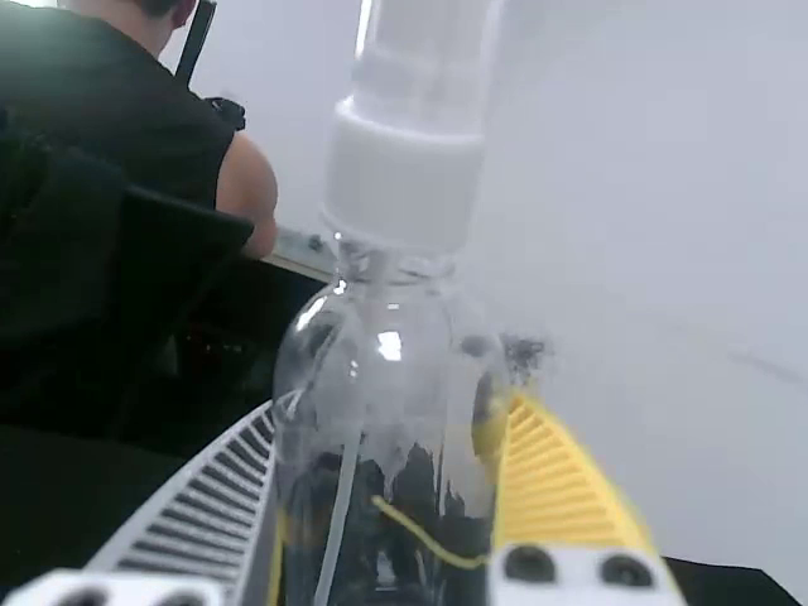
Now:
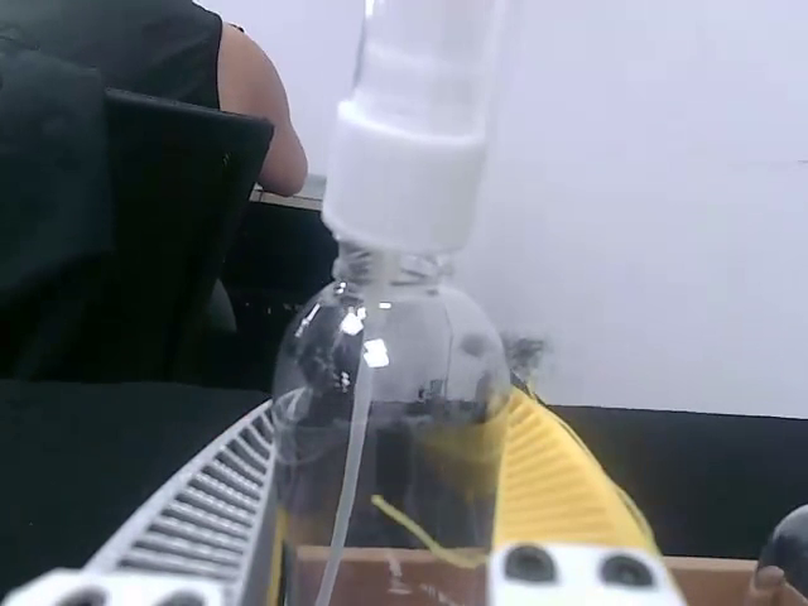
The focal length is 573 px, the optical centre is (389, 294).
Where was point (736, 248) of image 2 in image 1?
[607, 382]
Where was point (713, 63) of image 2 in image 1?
[614, 226]
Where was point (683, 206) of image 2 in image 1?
[574, 336]
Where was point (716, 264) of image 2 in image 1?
[590, 392]
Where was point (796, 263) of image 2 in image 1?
[648, 406]
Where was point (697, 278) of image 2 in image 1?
[575, 400]
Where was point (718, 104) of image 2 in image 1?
[613, 260]
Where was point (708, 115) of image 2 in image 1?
[604, 267]
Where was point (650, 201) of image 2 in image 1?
[550, 325]
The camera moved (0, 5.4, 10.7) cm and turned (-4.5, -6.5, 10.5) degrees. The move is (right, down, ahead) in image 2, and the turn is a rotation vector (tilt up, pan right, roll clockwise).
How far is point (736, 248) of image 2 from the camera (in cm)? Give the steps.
Match in image 1: (607, 382)
Lens distortion: small
With the camera's turn undone = (607, 382) rotated by (4.5, 6.5, -10.5) degrees = (692, 291)
Disparity in x = 692 − 736 = -44 px
Pixels from centre = 692 − 389 = 303 px
Depth = (focal length × move right − pixels from centre × move ahead) ÷ disparity = (573 × 0 − 303 × 10.7) ÷ (-44) = (0 − 3242.1) ÷ (-44) = -3242.1 ÷ (-44) = 73.7 cm
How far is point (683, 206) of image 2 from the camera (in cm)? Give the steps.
Match in image 1: (574, 336)
Lens distortion: small
With the camera's turn undone = (574, 336) rotated by (4.5, 6.5, -10.5) degrees = (649, 250)
Disparity in y = 250 − 206 = 44 px
Pixels from centre = 250 − 294 = -44 px
Depth = (focal length × move down − pixels from centre × move ahead) ÷ disparity = (573 × 5.4 − (-44) × 10.7) ÷ 44 = (3094.2 − (-470.8)) ÷ 44 = 3565 ÷ 44 = 81.0 cm
